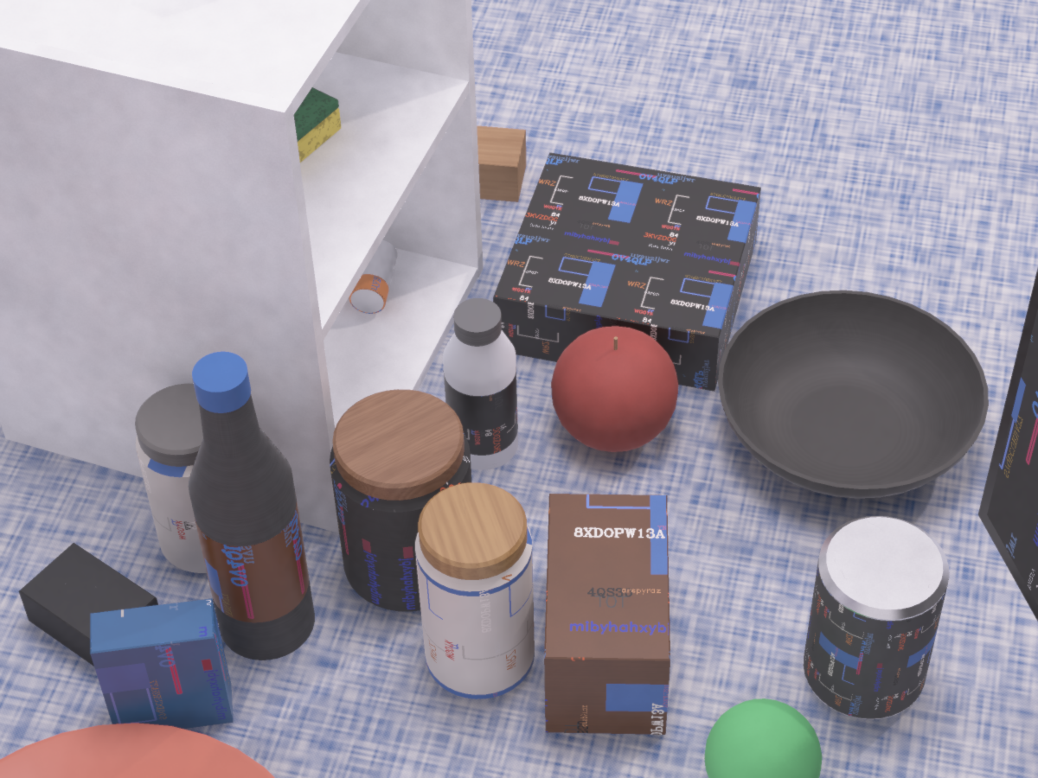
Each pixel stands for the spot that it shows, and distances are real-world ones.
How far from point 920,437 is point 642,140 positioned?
1.169 ft

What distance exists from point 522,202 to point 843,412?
308 mm

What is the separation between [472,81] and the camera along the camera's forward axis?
1337mm

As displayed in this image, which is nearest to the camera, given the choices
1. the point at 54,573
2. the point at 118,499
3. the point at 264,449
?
the point at 264,449

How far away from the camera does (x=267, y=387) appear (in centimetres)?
122.3

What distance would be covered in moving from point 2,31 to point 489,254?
18.65 inches

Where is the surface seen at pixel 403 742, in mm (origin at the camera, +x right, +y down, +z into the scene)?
(-69, 211, 1203)

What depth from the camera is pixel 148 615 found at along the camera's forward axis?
45.61 inches

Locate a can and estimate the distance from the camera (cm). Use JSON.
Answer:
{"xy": [874, 616], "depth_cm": 112.8}

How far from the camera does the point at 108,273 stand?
1.197 metres

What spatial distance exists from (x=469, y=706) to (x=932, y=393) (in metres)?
0.391

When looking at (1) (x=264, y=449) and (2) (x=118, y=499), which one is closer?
(1) (x=264, y=449)

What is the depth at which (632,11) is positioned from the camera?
167.1 cm

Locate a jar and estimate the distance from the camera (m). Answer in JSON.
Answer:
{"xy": [392, 487], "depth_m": 1.174}

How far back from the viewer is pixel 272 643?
1.233 meters

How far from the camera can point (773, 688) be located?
1.223 m

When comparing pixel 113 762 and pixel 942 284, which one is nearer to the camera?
pixel 113 762

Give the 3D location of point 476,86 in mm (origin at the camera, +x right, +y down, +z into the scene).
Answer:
(-34, -241, 1610)

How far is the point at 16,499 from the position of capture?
1334 mm
